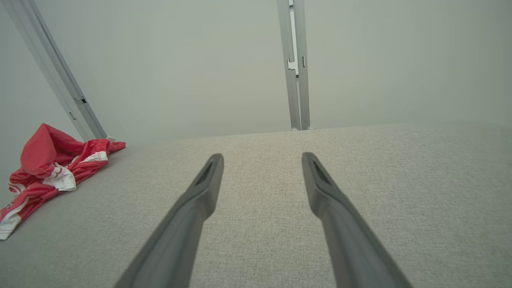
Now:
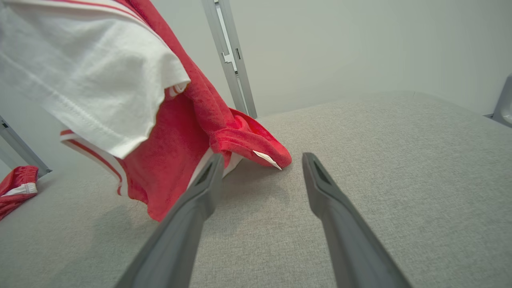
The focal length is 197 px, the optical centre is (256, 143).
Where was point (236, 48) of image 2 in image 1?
[302, 56]
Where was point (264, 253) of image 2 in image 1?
hidden
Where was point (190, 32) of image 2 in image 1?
[260, 36]
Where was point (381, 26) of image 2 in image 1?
[466, 48]
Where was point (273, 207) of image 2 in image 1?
hidden
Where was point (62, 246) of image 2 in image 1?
[136, 221]
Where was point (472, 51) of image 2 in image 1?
out of view
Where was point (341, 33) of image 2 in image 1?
[418, 50]
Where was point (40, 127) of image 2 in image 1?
[112, 107]
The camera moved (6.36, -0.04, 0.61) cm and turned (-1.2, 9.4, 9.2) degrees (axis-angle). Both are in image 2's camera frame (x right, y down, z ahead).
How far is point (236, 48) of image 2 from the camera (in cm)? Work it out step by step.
In image 1: (302, 56)
Lens distortion: small
Without the rotation = (302, 56) rotated by (1.2, -9.4, -9.2) degrees = (255, 49)
Shift in x = 255 − 236 = 19 px
Pixels from centre = 255 − 256 = -1 px
Depth = (focal length × move right − pixels from centre × move ahead) ÷ shift = (197 × 6.36 − (-1) × 0.61) ÷ 19 = (1252.92 − (-0.61)) ÷ 19 = 1253.53 ÷ 19 = 66.0 cm
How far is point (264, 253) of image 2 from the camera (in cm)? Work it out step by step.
In image 1: hidden, so can't triangulate
Depth by eye ≈ 19.6 cm
